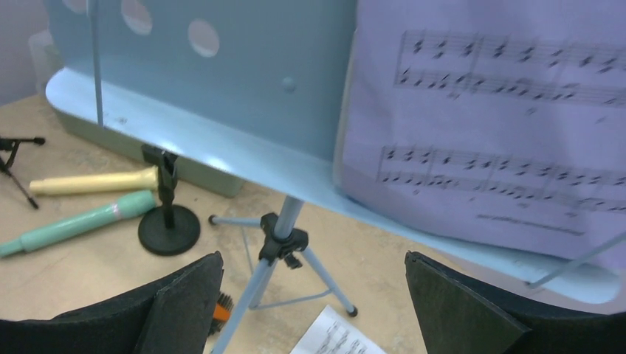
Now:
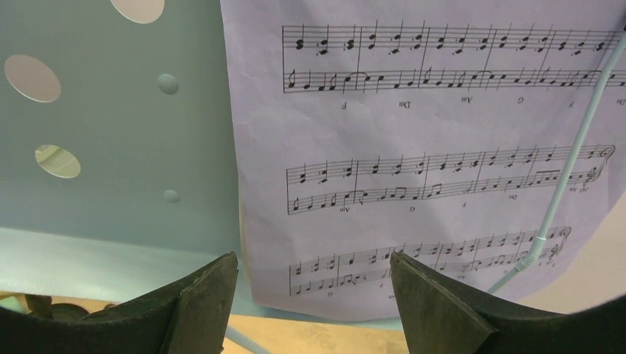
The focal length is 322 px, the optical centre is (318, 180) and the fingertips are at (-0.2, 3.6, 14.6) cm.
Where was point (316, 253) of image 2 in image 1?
[413, 139]
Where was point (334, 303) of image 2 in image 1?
[417, 204]
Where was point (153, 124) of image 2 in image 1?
out of view
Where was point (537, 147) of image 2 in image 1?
out of view
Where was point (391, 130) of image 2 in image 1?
out of view
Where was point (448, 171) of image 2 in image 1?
[592, 69]
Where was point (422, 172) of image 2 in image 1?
[557, 64]
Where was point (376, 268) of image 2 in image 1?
[472, 176]
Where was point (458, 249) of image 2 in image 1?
[575, 177]
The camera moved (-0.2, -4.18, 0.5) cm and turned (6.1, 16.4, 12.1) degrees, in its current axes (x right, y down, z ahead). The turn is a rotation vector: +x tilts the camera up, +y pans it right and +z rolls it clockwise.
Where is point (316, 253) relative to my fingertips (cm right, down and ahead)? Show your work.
Same point in image 1: (413, 139)
Lens distortion: small
With the camera's turn undone = (413, 139) rotated by (-6.1, -16.4, -12.1) degrees = (312, 166)
Parallax in y = 166 - 253 = -87 px
Pixels from centre = 166 - 180 = -14 px
Depth = (focal length * move down - pixels from centre * move ahead) / parallax = (322 * (-4.18) - (-14) * 0.5) / (-87) = (-1345.96 - (-7)) / (-87) = -1338.96 / (-87) = 15.4 cm
Right of the camera = (x - centre x) * depth / focal length = (316 - 318) * 15.4 / 322 = -0.1 cm
Down from the camera = (y - centre y) * depth / focal length = (253 - 180) * 15.4 / 322 = 3.5 cm
From the fingertips = (right, down, depth) - fingertips = (-0.1, 3.5, 15.4) - (-0.2, 3.6, 14.6) = (0.1, -0.1, 0.8) cm
Is that point where the fingertips would close? maybe
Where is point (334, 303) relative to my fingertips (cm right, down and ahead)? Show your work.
Same point in image 1: (417, 204)
Lens distortion: small
With the camera's turn undone = (417, 204) rotated by (-6.1, -16.4, -12.1) degrees = (329, 226)
Parallax in y = 226 - 303 = -77 px
Pixels from centre = 226 - 180 = 46 px
Depth = (focal length * move down - pixels from centre * move ahead) / parallax = (322 * (-4.18) - 46 * 0.5) / (-77) = (-1345.96 - 23) / (-77) = -1368.96 / (-77) = 17.8 cm
Right of the camera = (x - centre x) * depth / focal length = (334 - 318) * 17.8 / 322 = 0.9 cm
Down from the camera = (y - centre y) * depth / focal length = (303 - 180) * 17.8 / 322 = 6.8 cm
From the fingertips = (right, down, depth) - fingertips = (0.9, 6.8, 17.8) - (-0.2, 3.6, 14.6) = (1.1, 3.2, 3.2) cm
Is that point where the fingertips would close? no
